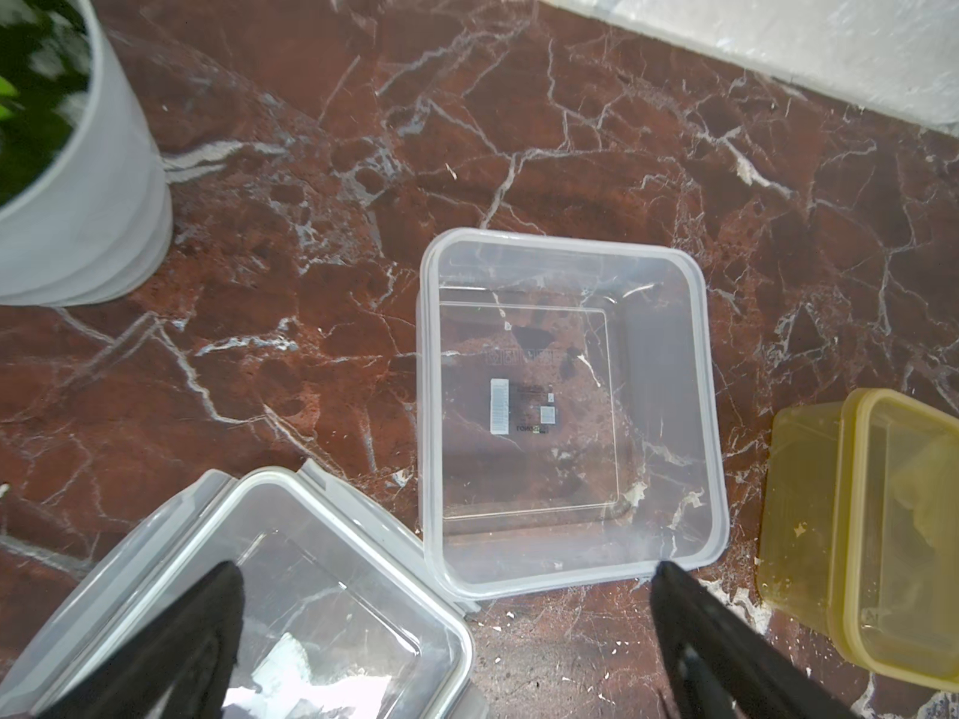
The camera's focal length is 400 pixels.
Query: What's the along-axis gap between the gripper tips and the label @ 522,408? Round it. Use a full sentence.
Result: Ignoring sideways offset, the label @ 522,408 is ahead of the fingertips along the gripper's pointing direction by 7 in.
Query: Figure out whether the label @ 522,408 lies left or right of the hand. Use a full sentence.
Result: Compared with the jaws, the label @ 522,408 is off to the right.
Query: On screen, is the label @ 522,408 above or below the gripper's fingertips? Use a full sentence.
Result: In the shot, the label @ 522,408 is above the gripper's fingertips.
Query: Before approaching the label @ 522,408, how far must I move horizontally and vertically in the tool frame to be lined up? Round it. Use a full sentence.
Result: The alignment correction needed for the label @ 522,408 in gripper coordinates is 2 in to the right and 3 in down.
